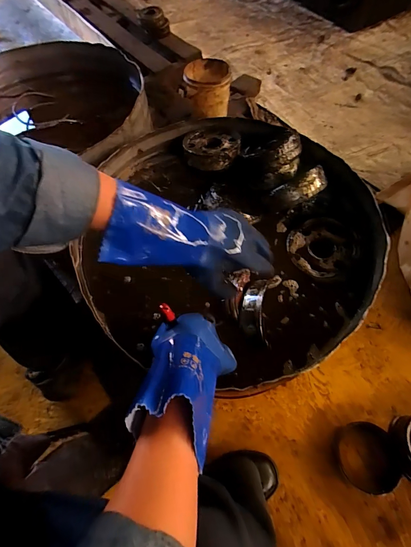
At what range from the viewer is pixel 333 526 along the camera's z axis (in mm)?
563

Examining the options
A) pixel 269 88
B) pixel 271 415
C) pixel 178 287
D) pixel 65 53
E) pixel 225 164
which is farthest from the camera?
pixel 269 88

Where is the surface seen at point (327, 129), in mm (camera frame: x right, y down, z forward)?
(428, -506, 1047)

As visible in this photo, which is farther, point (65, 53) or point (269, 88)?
point (269, 88)

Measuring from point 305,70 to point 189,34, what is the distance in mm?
531

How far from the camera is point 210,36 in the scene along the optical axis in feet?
4.186

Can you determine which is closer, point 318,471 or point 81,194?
point 81,194

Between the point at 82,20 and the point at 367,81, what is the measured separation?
108.4cm

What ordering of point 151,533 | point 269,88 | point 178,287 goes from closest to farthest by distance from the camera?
point 151,533 < point 178,287 < point 269,88

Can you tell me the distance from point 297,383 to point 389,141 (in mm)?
884

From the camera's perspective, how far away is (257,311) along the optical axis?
488 millimetres

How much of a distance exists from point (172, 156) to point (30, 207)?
0.437 m

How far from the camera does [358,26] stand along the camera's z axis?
1.262m

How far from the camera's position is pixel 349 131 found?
41.00 inches

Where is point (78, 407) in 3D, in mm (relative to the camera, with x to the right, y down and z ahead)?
(-293, 309, 688)

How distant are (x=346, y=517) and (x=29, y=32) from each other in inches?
74.24

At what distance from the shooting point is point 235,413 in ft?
2.203

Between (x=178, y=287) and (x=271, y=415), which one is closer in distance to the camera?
(x=178, y=287)

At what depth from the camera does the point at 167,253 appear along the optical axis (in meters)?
0.356

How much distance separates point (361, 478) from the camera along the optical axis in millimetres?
585

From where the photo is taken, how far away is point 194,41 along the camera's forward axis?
50.34 inches

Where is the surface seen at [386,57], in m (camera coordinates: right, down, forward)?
(0.703, -0.840, 1.158)

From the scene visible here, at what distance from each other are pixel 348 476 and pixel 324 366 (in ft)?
0.718
